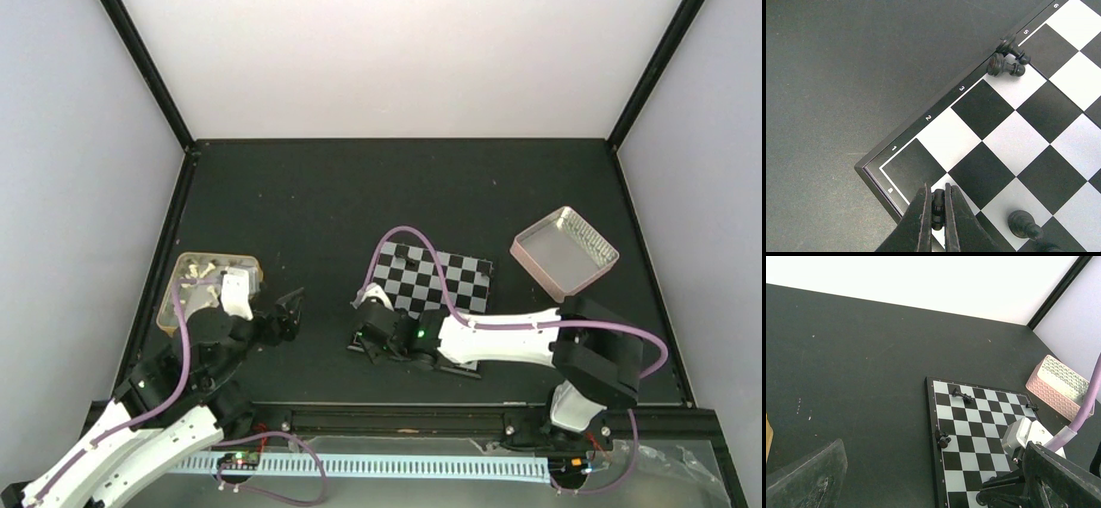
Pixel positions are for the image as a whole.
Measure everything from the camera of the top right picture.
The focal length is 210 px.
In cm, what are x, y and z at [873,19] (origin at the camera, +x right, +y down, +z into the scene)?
(-5.1, -9.4, 17.8)

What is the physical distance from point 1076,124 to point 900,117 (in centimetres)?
12.3

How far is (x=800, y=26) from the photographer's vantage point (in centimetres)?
18.2

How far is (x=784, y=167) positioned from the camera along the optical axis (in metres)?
0.16

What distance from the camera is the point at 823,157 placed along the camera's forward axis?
158 millimetres

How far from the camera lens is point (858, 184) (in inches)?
6.01

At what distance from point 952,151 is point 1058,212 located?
76mm

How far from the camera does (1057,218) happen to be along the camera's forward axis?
0.12 metres

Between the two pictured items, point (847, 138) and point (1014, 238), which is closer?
point (1014, 238)

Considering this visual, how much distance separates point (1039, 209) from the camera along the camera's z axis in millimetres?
127

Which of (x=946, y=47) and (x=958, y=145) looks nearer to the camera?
(x=958, y=145)

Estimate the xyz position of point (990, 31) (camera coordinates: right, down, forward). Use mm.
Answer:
(49, -79, 168)

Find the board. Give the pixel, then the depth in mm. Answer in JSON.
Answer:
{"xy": [981, 107], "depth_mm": 142}

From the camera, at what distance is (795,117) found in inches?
6.55

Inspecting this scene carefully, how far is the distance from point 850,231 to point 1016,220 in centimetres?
11.4

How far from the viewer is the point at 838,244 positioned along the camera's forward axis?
146 mm

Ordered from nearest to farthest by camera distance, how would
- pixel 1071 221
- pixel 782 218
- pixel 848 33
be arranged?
pixel 1071 221 < pixel 782 218 < pixel 848 33

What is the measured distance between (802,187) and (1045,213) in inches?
6.82
